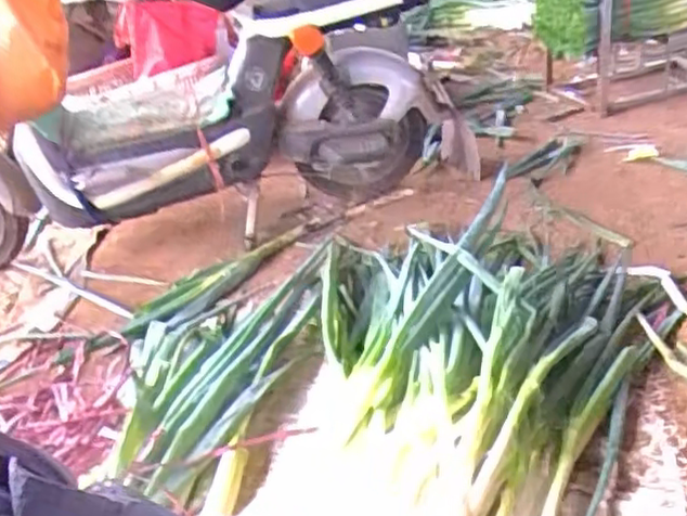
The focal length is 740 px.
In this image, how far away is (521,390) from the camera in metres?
0.97

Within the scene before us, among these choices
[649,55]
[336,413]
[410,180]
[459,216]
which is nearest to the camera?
[336,413]

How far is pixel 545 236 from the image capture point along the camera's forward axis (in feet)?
5.33

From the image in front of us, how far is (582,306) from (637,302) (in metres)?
0.10

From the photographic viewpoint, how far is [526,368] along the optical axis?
41.14 inches

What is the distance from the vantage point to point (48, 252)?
6.855 feet

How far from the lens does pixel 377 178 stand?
206.3 centimetres

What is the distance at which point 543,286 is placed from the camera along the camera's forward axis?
130.6cm

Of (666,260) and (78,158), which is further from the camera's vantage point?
(78,158)

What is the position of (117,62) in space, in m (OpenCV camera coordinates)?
(-0.785, -0.677, 2.684)

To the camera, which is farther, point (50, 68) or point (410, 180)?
point (410, 180)

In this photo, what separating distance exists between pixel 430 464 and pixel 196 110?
4.172 ft

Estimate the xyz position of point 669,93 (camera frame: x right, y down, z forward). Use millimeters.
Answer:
(1068, -535, 2421)

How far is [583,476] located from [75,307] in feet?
3.93

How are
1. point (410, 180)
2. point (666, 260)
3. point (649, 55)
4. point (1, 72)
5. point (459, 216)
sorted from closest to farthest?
point (666, 260)
point (1, 72)
point (459, 216)
point (410, 180)
point (649, 55)

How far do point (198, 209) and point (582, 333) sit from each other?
45.45 inches

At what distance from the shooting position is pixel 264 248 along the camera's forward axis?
1856 mm

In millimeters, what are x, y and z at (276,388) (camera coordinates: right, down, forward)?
(-115, 229, 1287)

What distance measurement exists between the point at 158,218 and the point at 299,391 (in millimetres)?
950

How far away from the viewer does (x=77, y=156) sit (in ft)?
5.98

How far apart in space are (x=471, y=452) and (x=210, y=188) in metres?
1.18

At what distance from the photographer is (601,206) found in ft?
5.99

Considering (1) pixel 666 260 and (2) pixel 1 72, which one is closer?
(1) pixel 666 260
